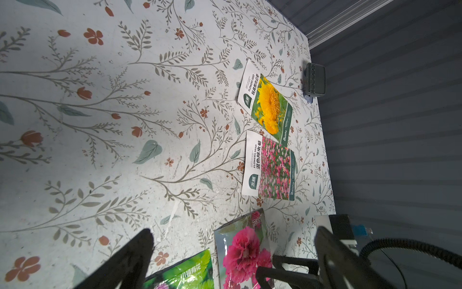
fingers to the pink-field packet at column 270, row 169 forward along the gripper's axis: 21.5 centimetres
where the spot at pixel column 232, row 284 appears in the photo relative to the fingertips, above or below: Below
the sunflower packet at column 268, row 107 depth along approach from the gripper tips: 29.4 centimetres
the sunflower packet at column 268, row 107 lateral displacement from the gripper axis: Right: 8.4 centimetres
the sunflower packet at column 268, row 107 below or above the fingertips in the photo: Above
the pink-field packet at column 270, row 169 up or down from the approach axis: Down
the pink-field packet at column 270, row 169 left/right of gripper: Right
